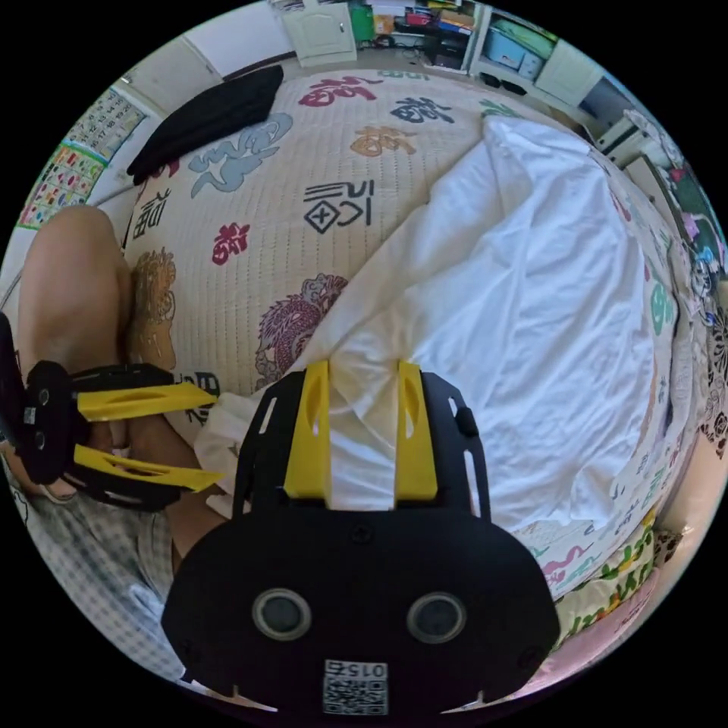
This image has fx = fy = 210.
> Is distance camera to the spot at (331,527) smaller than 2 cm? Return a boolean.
false
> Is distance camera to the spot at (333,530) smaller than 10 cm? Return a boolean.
true
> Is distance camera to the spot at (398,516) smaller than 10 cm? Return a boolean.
true
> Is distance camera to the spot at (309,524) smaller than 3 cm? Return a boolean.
false
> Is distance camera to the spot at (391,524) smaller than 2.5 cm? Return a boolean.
false
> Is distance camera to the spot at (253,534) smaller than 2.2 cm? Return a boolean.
false
